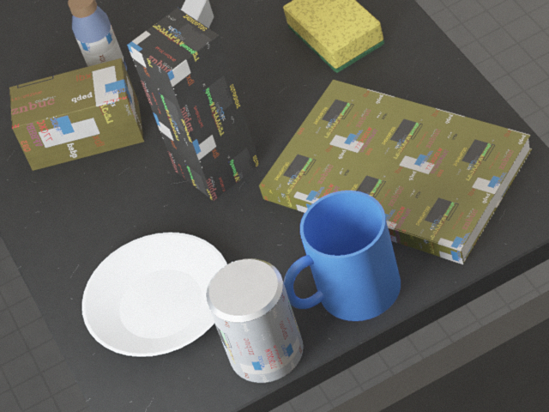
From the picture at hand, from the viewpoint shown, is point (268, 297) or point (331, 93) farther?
point (331, 93)

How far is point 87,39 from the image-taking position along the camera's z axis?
6.096 feet

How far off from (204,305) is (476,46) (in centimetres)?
158.7

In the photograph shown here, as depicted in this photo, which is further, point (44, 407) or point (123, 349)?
point (44, 407)

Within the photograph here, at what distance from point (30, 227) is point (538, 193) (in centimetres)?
55.0

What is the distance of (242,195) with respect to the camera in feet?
5.779

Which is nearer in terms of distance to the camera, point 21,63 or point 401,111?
point 401,111

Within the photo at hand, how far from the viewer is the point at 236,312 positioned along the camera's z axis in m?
1.522

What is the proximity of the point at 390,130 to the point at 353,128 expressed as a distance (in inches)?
1.60

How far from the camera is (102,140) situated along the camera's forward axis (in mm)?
1830

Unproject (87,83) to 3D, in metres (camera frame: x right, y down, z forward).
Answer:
(-0.206, -0.135, 1.815)

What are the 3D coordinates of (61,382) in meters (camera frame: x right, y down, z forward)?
(-0.366, 0.303, 2.821)

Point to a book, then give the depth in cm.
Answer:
[401, 166], 171.1 cm

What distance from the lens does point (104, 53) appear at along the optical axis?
187.8cm

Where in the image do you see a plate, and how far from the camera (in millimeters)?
(152,294), 1693 millimeters

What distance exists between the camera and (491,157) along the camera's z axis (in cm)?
169.4

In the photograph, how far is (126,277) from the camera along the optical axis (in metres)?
1.710

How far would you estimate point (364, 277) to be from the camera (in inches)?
61.98

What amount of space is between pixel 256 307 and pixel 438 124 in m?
0.341
